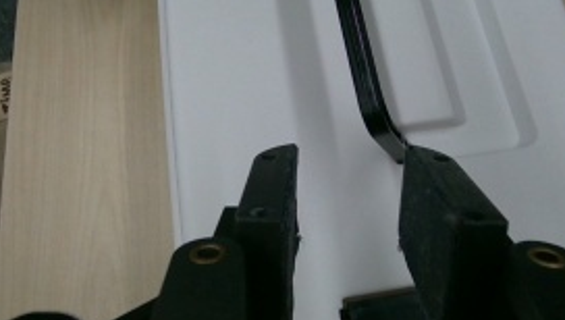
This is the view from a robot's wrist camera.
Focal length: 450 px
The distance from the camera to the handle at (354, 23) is 14.3 centimetres.
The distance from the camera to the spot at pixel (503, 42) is 18.8 centimetres.
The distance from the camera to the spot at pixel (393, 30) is 19.0 centimetres.
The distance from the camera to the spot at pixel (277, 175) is 9.0 centimetres.
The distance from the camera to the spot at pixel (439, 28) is 19.5 centimetres.
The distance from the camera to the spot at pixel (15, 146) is 32.8 centimetres.
